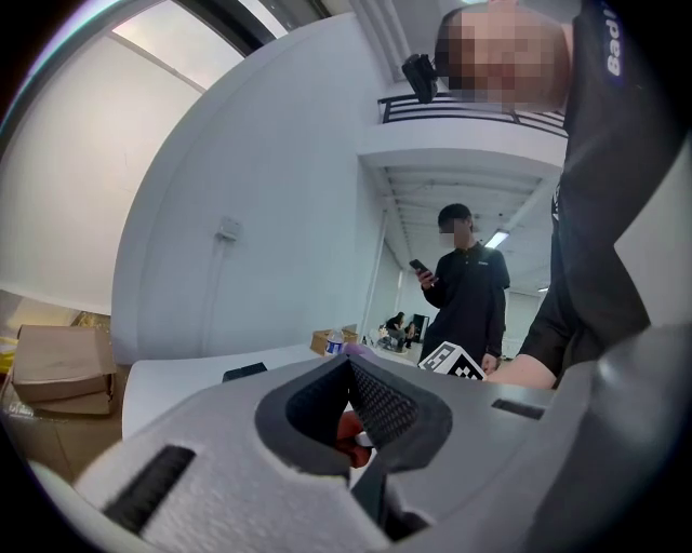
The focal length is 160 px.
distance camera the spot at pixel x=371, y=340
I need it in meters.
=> 2.903 m.
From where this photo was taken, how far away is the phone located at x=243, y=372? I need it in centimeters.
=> 32.9 cm.
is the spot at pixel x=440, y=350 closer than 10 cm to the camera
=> Nope.
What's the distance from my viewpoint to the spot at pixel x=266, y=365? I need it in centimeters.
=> 53.3 cm.
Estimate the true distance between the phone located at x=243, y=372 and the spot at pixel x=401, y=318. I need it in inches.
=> 165.5 in.
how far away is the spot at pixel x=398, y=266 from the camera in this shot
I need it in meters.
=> 4.741 m.
